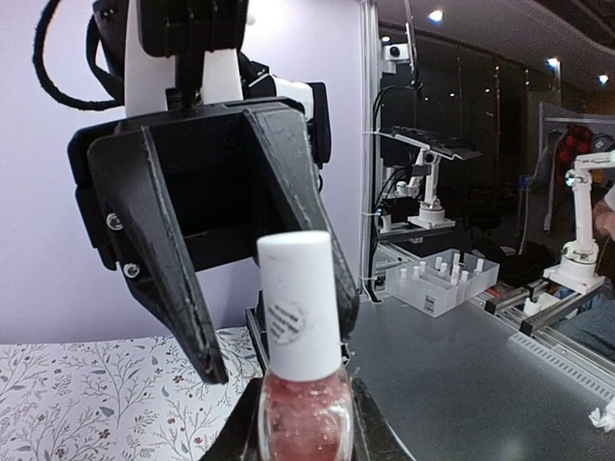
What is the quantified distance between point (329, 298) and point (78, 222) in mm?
666

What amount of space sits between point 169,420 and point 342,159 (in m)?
0.59

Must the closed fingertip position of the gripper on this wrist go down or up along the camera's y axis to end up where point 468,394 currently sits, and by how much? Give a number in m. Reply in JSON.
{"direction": "down", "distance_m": 0.209}

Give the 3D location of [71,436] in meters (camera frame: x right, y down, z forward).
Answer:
(-0.333, 0.301, 0.318)

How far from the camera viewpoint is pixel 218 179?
128mm

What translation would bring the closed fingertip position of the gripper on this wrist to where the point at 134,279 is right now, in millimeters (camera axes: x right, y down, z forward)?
(-63, -32, 16)

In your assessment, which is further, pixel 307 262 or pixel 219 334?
pixel 219 334

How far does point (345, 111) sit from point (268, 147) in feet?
2.02

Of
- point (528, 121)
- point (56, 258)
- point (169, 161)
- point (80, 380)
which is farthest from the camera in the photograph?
point (528, 121)

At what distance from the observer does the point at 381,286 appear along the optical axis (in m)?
0.80

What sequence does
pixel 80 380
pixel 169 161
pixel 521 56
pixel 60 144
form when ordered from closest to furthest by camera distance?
pixel 169 161 → pixel 80 380 → pixel 60 144 → pixel 521 56

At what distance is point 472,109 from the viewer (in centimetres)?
347.5

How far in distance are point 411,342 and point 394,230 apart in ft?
2.38

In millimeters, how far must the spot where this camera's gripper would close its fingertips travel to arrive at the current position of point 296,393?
34

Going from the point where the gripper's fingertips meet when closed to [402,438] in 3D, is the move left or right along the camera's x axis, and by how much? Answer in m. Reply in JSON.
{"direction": "right", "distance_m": 0.128}

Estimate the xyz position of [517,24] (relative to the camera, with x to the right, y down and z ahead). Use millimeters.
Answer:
(2496, -2362, 2767)

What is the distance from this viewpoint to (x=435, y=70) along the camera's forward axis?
3.27 metres

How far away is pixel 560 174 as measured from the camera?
43.08 inches

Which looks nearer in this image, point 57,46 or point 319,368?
point 319,368

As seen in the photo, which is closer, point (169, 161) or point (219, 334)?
point (169, 161)

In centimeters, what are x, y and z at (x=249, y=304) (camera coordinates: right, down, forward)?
(-12.3, 17.7, 71.5)

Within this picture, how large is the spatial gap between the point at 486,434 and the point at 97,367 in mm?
645

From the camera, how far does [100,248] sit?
0.12 m

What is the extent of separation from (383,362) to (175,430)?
354 millimetres

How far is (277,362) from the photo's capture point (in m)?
0.07

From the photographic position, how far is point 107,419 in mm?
368

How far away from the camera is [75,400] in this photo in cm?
38.8
